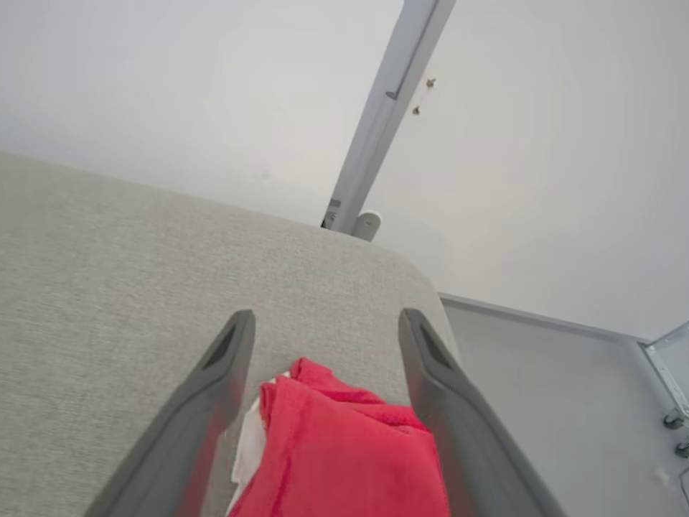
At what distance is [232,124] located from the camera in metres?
0.45

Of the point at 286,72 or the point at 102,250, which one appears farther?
the point at 286,72

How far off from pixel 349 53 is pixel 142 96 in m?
0.25

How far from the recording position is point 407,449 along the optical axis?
0.711ft

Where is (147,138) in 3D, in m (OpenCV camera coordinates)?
(-0.257, -0.157, 0.437)

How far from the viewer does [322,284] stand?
364 mm

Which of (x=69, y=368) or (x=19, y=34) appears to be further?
(x=19, y=34)

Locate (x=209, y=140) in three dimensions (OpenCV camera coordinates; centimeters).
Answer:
(-17.9, -15.8, 45.4)

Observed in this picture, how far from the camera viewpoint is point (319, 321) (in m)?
0.33

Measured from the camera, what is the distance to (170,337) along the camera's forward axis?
25.4 centimetres

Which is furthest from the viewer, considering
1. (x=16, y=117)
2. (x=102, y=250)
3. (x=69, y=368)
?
(x=16, y=117)

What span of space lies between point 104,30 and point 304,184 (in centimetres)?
30.1

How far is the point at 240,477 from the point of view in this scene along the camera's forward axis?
211mm

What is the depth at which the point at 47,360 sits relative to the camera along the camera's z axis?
0.21 meters

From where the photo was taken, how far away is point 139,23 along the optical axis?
346mm

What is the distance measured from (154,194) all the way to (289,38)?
22.7 centimetres

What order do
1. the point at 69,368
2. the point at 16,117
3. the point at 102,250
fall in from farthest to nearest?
the point at 16,117 > the point at 102,250 > the point at 69,368

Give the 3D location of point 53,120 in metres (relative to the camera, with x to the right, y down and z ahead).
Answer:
(-0.359, -0.170, 0.397)

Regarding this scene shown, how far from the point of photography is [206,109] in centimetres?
42.4

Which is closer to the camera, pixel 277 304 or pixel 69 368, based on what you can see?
pixel 69 368

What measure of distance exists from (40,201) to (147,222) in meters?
0.09

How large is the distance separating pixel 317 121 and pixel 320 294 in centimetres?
24.6

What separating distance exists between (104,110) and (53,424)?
1.219 ft
